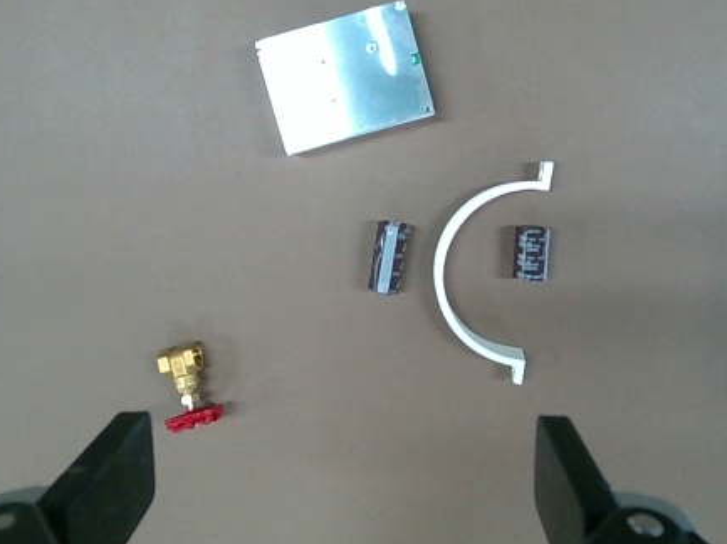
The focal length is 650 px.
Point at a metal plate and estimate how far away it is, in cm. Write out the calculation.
Pixel: (343, 76)
Edges: (271, 98), (420, 57)
Span in pixels = sqrt((420 - 271)^2 + (98 - 57)^2) = 155 px
Actual span: about 12.9 cm
Depth = focal length * actual span / span in pixels = 650 * 12.9 / 155 = 54.1 cm
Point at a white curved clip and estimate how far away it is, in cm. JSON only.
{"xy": [511, 356], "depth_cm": 57.8}
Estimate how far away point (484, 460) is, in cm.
61.2
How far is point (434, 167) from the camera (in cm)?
58.9
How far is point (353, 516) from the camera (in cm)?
61.9
